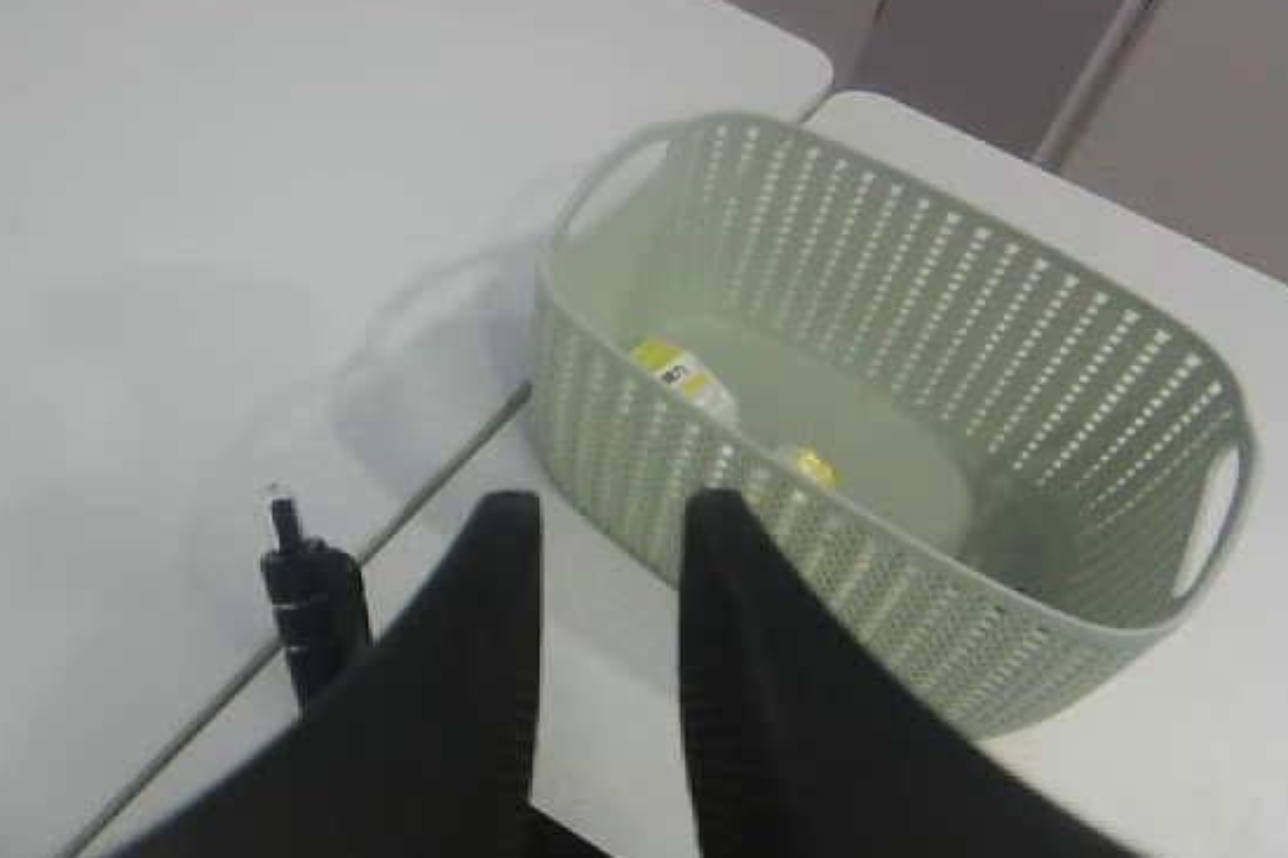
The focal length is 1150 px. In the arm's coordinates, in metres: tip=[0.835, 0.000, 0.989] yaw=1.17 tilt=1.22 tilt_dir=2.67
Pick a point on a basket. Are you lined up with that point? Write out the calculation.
Basket: at (1038, 444)
Going straight down, the gripper lands: below the image
Gap right in the image ≈ 0.207 m
Gap up in the image ≈ 0.214 m
Image right, in the arm's axes = (cos(yaw), sin(yaw)) = (cos(1.17), sin(1.17)) = (0.390, 0.921)
Image up, in the arm's axes = (-sin(yaw), cos(yaw)) = (-0.921, 0.390)
Move = gap right × image right + gap up × image up = 0.207 × (0.390, 0.921) + 0.214 × (-0.921, 0.390) = (-0.116, 0.274) m
New position = tip + move = (0.835, 0.000) + (-0.116, 0.274) = (0.719, 0.274) m
Length of the move = √((-0.116)² + 0.274²) = 0.298 m
Lined up (within 0.02 m)? 0.298 ≥ 0.02, so no
